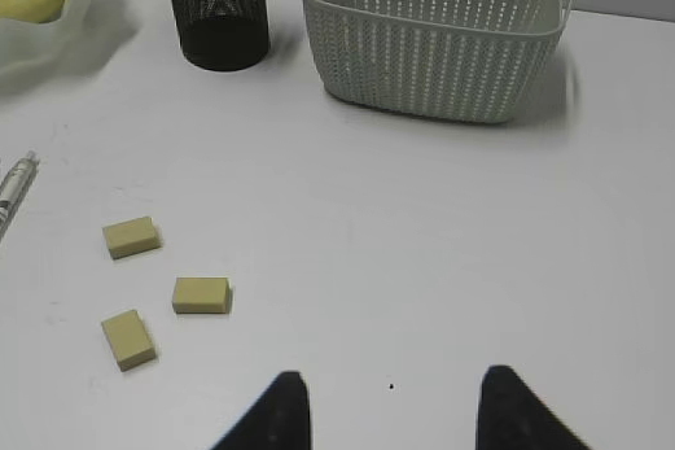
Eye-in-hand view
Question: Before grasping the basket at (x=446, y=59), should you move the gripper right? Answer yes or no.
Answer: yes

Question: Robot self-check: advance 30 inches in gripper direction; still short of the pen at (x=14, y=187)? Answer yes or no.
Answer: no

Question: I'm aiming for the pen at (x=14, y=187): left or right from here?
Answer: left

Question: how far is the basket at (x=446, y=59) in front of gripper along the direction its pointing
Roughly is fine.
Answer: about 15 inches

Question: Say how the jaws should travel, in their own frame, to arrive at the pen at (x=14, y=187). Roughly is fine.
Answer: 10 inches to the left, 2 inches down, 13 inches forward

